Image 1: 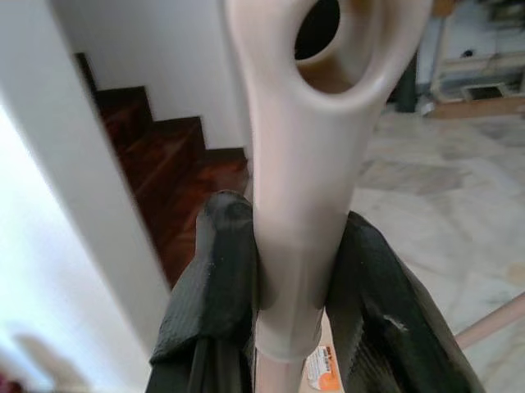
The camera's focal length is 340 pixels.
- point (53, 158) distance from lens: 488 mm
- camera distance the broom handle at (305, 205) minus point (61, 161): -437 mm
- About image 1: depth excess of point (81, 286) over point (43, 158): 115 mm
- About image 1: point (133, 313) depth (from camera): 656 mm
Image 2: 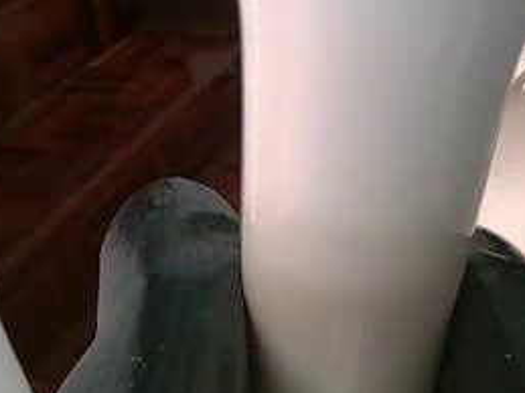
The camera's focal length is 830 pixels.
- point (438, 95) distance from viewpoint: 62 mm
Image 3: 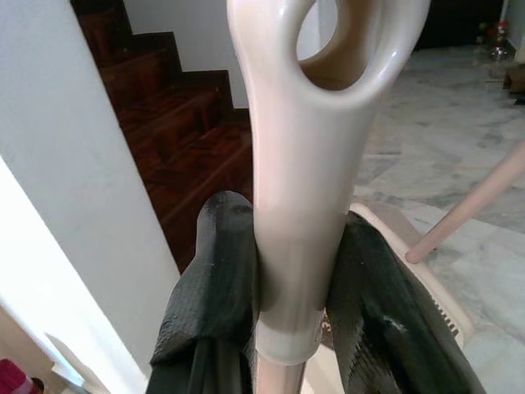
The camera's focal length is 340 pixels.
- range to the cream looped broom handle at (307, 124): 57 mm
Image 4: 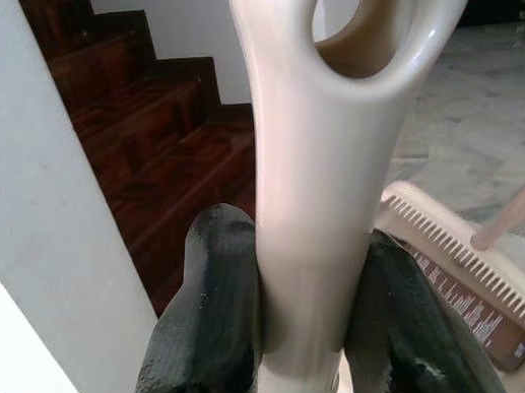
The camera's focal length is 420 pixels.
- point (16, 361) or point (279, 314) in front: Point (279, 314)
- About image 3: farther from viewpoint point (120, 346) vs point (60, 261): Point (120, 346)
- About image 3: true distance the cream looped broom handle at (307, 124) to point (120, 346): 586 mm
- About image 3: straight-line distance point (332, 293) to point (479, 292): 1077 mm
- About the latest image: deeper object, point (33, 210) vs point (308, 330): Point (33, 210)
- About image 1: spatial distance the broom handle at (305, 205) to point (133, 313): 692 mm
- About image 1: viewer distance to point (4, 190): 483 mm
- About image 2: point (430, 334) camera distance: 77 mm
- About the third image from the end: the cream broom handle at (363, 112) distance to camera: 62 mm
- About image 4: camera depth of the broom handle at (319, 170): 61 mm
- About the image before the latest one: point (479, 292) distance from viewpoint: 950 mm
